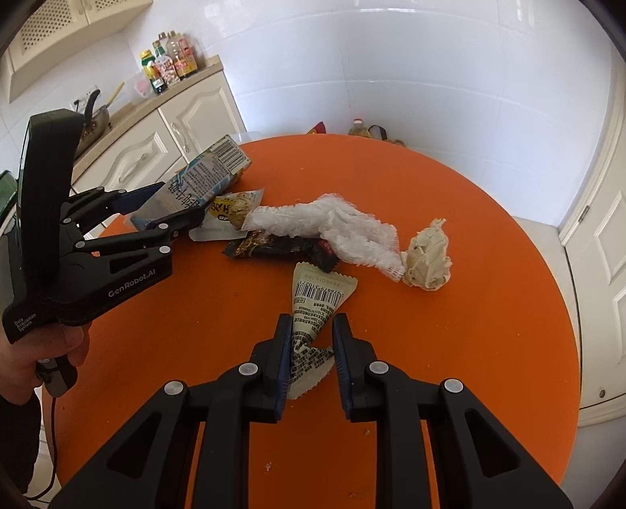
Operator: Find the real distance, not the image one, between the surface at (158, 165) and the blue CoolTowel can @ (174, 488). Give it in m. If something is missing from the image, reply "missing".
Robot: missing
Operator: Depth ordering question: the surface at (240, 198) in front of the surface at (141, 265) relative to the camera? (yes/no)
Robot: no
